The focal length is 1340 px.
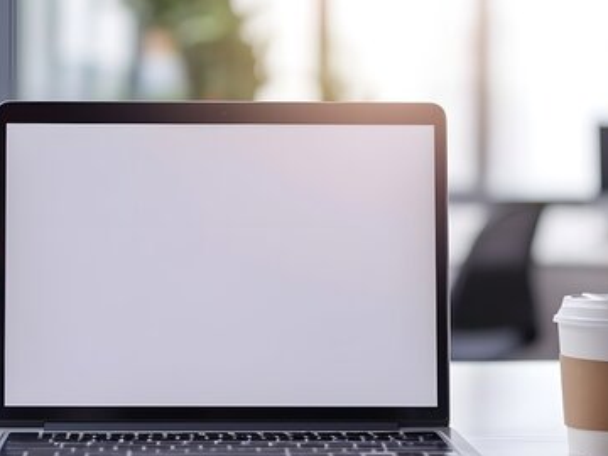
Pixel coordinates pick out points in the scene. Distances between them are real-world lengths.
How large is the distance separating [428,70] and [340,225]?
5.20 metres

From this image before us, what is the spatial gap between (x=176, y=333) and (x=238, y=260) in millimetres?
75

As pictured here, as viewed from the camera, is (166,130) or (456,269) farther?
(456,269)

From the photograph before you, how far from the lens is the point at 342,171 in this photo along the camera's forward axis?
3.47 feet

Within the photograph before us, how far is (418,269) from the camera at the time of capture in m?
1.04

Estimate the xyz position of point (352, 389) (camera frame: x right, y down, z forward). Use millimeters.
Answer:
(37, 123, 1026)

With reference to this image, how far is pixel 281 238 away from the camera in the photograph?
1047mm

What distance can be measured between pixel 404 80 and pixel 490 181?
23.8 inches

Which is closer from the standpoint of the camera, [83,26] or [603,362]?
[603,362]

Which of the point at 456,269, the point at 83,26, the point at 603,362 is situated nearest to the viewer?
the point at 603,362

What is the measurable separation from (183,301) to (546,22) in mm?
5300

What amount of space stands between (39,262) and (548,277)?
3.47 meters

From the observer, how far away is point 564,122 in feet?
20.1

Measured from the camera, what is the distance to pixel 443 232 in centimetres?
105

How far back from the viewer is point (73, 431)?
3.27ft

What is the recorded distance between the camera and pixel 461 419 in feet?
3.68

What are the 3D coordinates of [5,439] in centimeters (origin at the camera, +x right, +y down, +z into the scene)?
(-21, 15, 96)

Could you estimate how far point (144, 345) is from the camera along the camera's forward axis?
40.3 inches

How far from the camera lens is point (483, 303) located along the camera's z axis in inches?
146

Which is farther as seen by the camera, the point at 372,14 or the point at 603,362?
the point at 372,14

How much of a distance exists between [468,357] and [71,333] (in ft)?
8.37

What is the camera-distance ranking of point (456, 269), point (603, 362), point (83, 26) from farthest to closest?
point (83, 26)
point (456, 269)
point (603, 362)

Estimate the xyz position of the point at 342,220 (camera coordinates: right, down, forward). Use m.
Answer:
(0.03, -0.01, 1.05)
